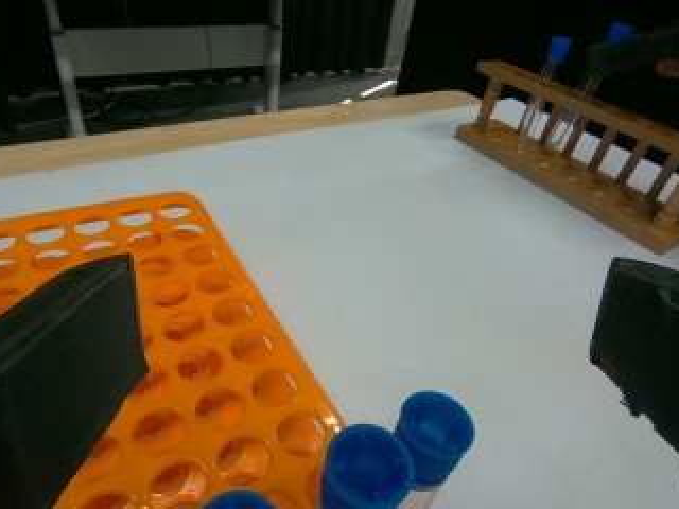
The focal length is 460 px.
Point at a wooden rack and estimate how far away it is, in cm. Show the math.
Location: (654, 223)
Edges: (574, 204), (612, 107)
Apparent size = sqrt((612 - 574)^2 + (204 - 107)^2) = 104 px
Actual size: about 8.8 cm
Depth = focal length * actual size / apparent size = 460 * 8.8 / 104 = 38.9 cm
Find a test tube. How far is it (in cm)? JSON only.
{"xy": [561, 43], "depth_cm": 41.4}
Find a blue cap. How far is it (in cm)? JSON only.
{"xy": [436, 429], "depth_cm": 10.5}
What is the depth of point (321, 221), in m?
0.363
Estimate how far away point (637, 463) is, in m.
0.229
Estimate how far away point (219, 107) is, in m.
2.077
